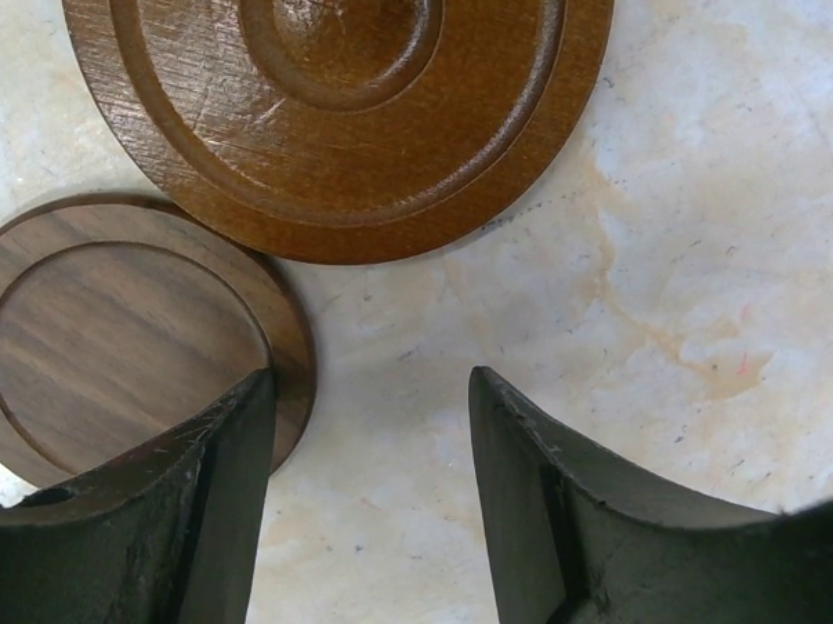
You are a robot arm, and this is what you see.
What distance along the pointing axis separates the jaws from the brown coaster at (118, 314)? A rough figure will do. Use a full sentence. The brown coaster at (118, 314) lies ahead of the gripper tips, along the gripper axis, by 1 cm.
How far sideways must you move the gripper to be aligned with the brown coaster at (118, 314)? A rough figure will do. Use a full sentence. Measured sideways from the fingers, the position of the brown coaster at (118, 314) is 6 cm to the left.
